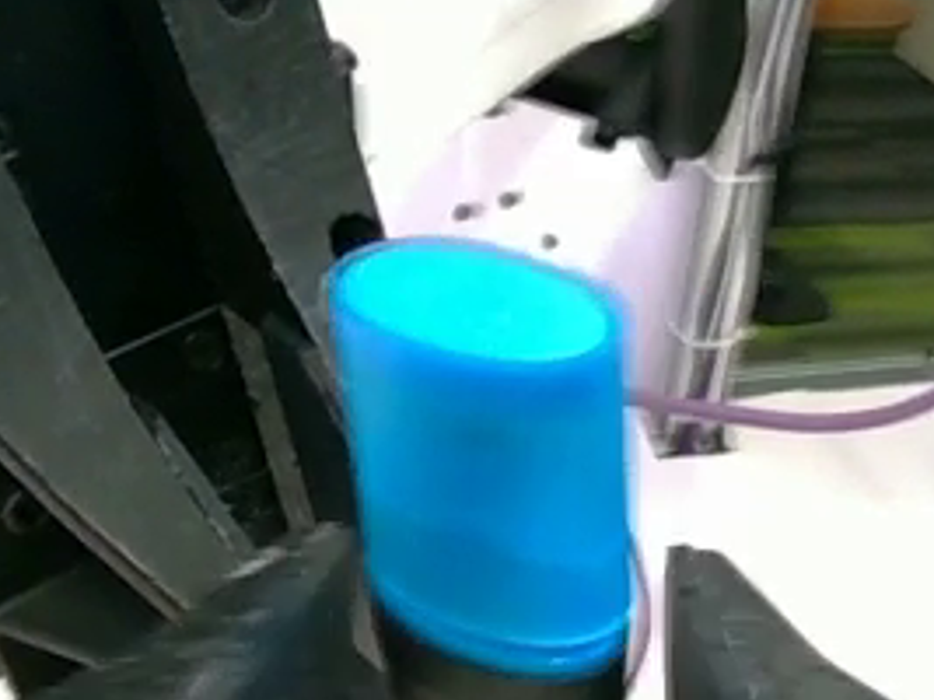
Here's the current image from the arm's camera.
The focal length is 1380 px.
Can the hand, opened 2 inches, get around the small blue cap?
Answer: Yes.
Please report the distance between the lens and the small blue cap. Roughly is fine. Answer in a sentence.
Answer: The distance between the lens and the small blue cap is 4 inches.
